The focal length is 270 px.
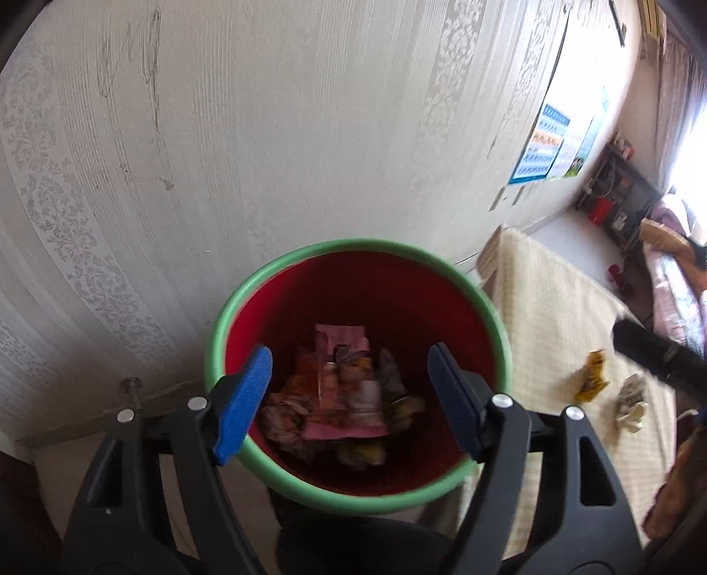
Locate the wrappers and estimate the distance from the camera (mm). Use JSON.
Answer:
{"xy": [349, 398], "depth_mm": 270}

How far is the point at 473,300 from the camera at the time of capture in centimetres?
24.2

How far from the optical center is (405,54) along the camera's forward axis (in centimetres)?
24.8

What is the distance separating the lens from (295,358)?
0.324m

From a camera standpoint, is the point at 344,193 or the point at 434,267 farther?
the point at 344,193

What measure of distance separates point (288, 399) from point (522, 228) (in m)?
1.264

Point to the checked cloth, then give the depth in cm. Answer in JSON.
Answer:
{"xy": [544, 309], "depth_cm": 29.2}

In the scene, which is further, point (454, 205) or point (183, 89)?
point (454, 205)

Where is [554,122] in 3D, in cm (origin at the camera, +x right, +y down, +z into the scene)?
(63.5, -48.7, 57.1)

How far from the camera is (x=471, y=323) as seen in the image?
24.5 cm

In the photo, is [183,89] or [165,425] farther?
[183,89]

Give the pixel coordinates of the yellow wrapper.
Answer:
(592, 376)

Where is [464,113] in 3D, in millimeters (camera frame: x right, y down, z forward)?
(194, -283, 378)

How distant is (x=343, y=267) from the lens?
0.288 meters

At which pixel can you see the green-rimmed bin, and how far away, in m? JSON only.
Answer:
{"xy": [283, 274], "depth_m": 0.253}

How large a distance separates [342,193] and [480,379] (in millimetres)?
341

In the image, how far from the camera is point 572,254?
128.1 centimetres

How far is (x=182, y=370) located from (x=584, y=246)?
2.237m

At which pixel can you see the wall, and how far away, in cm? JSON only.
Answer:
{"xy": [221, 132], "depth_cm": 22.3}

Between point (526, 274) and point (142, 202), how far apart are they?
1.615 ft

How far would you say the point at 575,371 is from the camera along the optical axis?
0.234 meters

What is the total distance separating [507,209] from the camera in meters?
0.807
